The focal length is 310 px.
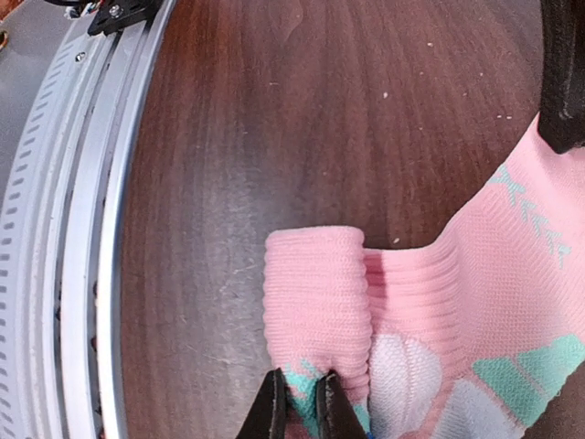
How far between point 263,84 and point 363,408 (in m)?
0.148

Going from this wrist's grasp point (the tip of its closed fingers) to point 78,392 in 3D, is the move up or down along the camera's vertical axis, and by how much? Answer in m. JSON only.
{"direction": "down", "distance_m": 0.038}

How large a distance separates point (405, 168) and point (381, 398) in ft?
0.293

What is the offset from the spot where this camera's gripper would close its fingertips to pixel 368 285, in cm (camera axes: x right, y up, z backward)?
(2.2, 3.2, -0.8)

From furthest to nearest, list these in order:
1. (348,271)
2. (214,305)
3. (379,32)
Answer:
1. (379,32)
2. (214,305)
3. (348,271)

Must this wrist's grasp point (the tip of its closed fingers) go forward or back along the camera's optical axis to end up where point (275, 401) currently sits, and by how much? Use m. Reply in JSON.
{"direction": "back", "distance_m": 0.021}

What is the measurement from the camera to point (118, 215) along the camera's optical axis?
0.461 ft

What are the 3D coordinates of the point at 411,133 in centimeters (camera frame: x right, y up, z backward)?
(5.1, 3.7, -12.8)

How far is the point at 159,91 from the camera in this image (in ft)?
0.526

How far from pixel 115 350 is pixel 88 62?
0.210 metres

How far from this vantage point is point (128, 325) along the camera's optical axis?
12.4 cm

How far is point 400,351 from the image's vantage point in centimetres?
9.0

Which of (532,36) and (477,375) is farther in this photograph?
(532,36)

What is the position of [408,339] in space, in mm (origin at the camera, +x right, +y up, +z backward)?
(37, -40, -93)

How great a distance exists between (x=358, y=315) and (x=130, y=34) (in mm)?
247

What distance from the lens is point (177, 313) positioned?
12.2cm

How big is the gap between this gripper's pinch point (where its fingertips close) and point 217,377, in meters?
0.041

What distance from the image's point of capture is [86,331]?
12.5 cm

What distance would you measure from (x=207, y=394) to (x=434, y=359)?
0.293 ft

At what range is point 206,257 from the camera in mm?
127

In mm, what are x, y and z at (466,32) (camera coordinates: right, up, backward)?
(100, 109, -141)

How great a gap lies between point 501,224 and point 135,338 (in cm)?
16.4

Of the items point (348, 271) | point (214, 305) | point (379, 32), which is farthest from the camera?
point (379, 32)

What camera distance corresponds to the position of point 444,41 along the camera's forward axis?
14.1cm

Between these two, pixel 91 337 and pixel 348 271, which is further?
pixel 91 337

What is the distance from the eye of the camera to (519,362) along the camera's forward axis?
0.085 metres

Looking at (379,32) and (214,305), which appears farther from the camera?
(379,32)
